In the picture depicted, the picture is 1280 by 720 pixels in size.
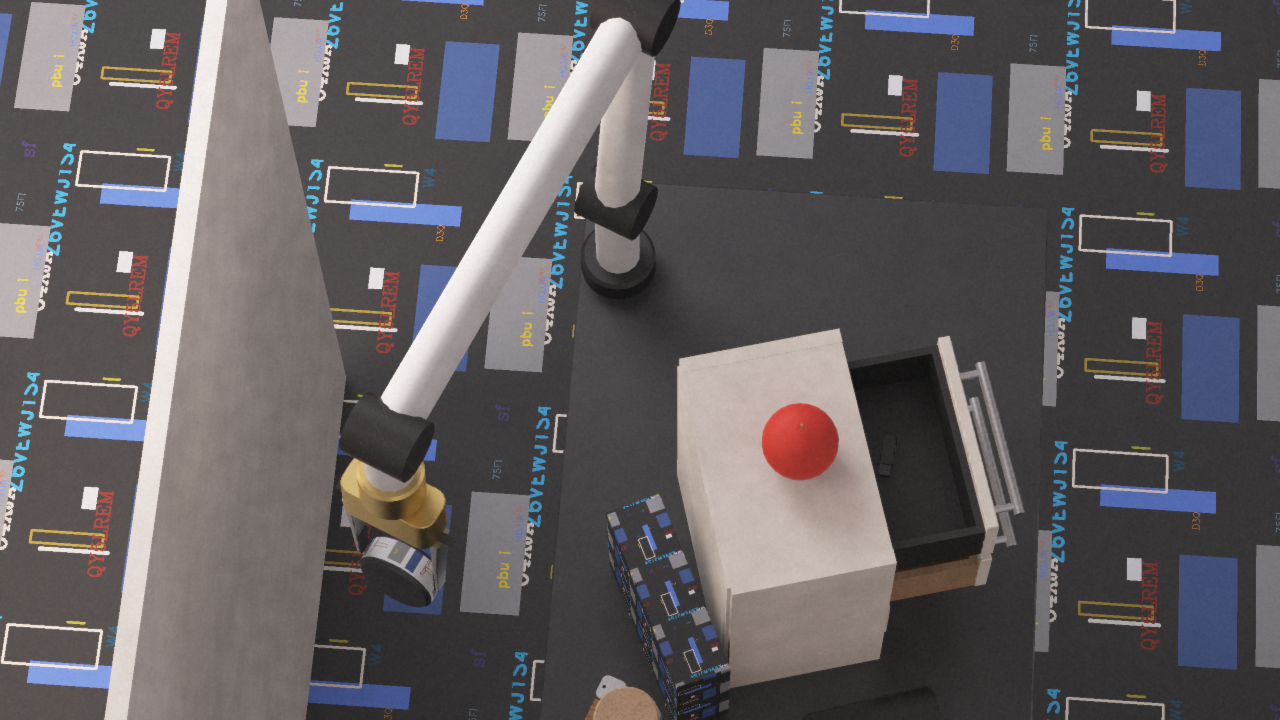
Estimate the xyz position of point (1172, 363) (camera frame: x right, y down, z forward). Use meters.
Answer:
(0.701, 0.005, 4.478)

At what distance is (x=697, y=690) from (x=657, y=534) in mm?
166

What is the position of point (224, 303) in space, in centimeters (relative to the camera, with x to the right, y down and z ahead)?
(-42.1, -5.7, 344.5)

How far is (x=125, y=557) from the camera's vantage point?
4.385 metres

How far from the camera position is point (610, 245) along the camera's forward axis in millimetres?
3700

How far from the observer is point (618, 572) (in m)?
3.608

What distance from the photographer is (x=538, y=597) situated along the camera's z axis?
14.301ft

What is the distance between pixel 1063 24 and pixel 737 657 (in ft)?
4.821

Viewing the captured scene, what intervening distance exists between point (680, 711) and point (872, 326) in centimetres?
51.9

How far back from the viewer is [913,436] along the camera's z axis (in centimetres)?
349.6

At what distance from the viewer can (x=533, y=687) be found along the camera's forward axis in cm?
431.2

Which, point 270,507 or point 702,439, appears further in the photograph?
point 270,507

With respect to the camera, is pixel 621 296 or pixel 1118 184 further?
pixel 1118 184

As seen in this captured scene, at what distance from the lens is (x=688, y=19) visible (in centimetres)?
468.4

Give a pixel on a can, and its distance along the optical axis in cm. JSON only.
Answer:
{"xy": [399, 571], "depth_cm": 346.1}

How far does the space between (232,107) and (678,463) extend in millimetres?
629

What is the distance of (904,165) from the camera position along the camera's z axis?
15.073 ft

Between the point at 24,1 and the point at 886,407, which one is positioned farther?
the point at 24,1
